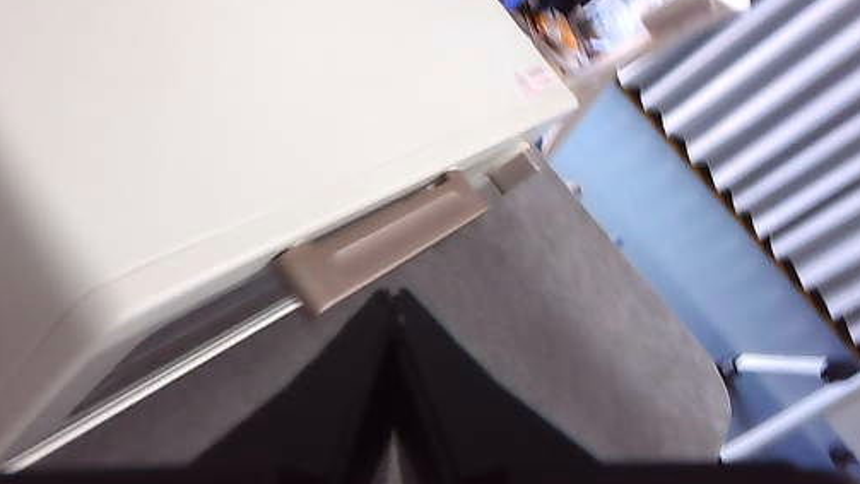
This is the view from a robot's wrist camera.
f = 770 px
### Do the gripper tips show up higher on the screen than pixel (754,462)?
Yes

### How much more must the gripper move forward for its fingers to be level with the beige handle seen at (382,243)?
Roughly 7.4 inches

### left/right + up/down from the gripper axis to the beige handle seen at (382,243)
Left 0.2 inches; down 3.0 inches

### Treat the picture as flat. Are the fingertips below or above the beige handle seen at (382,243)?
Below

